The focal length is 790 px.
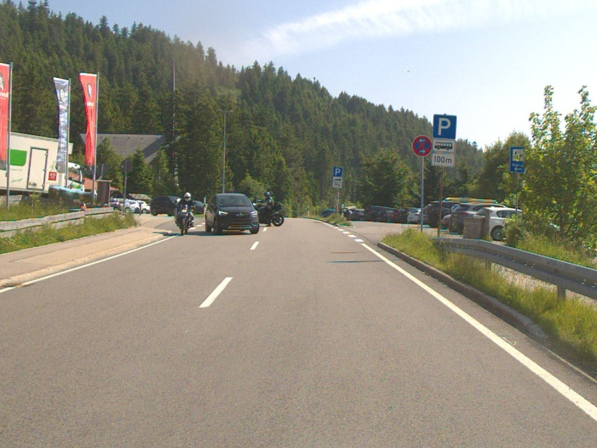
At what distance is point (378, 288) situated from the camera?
13.3 m

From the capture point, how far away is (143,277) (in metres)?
15.2

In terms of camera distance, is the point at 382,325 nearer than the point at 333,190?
Yes

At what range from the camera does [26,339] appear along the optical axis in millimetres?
8729

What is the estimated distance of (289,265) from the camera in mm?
17850

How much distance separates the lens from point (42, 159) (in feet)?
131

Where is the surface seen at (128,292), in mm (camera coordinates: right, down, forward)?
(-2685, 1024, 12819)

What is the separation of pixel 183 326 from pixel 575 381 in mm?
4611

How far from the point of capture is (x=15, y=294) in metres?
12.6

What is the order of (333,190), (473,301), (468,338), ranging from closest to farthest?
(468,338)
(473,301)
(333,190)

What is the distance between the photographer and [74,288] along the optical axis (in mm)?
13433

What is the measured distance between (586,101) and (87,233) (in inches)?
660

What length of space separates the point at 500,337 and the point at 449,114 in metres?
12.1

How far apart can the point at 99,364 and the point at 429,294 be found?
6.51 meters

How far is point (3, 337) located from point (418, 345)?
4465mm

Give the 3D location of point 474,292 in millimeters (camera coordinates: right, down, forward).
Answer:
(2731, 1008, 12240)

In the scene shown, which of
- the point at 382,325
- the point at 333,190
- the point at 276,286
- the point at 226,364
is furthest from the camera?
the point at 333,190

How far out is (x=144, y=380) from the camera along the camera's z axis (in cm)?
672

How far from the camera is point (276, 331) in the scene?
8998mm

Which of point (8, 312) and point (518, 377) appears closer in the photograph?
point (518, 377)

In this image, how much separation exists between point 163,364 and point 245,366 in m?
0.74

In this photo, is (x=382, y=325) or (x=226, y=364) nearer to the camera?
(x=226, y=364)

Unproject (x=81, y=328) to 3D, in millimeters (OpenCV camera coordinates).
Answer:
(-2509, 1152, 9418)
